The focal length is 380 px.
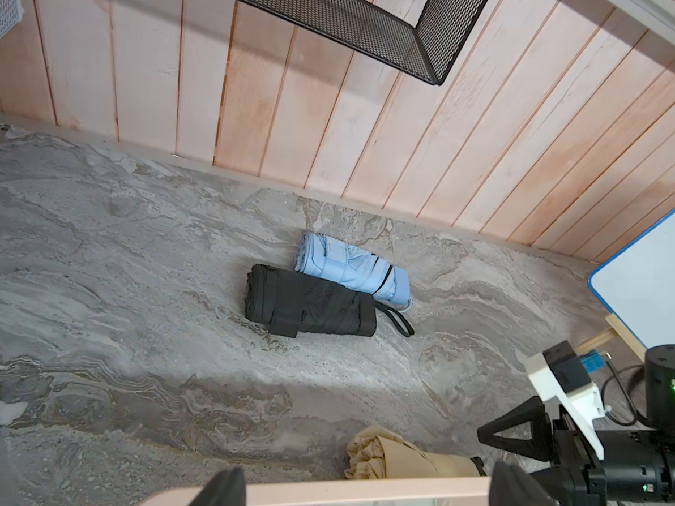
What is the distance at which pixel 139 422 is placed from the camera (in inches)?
13.39

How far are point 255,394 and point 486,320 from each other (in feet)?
1.16

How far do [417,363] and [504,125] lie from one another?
0.35 m

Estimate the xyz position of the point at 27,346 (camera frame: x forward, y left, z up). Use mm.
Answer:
(348, 263, -75)

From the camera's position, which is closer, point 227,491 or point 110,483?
point 227,491

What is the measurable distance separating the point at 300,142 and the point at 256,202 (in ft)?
0.34

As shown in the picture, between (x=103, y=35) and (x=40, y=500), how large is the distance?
0.42 metres

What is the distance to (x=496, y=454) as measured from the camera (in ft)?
1.42

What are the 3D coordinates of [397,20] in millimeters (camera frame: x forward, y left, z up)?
(389, -63, 220)

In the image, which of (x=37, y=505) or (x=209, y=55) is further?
(x=209, y=55)

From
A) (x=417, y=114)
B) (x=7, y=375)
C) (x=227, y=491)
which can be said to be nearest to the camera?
(x=227, y=491)

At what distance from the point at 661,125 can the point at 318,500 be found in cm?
70.7

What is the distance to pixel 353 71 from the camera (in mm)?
486

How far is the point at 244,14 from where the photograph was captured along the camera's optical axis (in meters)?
0.44

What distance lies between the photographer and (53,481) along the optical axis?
300mm

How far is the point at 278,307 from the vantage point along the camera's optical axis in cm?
41.0

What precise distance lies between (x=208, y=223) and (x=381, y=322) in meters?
0.25

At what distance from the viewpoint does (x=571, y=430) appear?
321 mm

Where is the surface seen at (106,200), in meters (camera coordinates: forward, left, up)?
(0.457, 0.259, 0.055)

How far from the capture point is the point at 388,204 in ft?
2.12

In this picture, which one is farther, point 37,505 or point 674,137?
point 674,137

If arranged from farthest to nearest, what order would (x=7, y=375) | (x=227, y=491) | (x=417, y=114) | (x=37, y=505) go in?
1. (x=417, y=114)
2. (x=7, y=375)
3. (x=37, y=505)
4. (x=227, y=491)

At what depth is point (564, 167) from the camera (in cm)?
61.6
